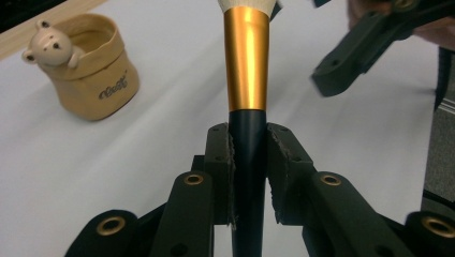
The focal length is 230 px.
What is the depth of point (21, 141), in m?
0.240
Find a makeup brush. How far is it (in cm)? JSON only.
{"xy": [247, 13], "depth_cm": 9.2}
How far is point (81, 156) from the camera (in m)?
0.234
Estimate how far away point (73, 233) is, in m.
0.195
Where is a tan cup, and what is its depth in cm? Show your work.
Location: (97, 86)
Opposite edges: (67, 21), (108, 115)
Span in the image = √((108 − 67)² + (115 − 21)²) = 103 px
True span ≈ 10.1 cm
Distance from the camera = focal length × true span / span in the image = 230 × 10.1 / 103 = 22.6 cm
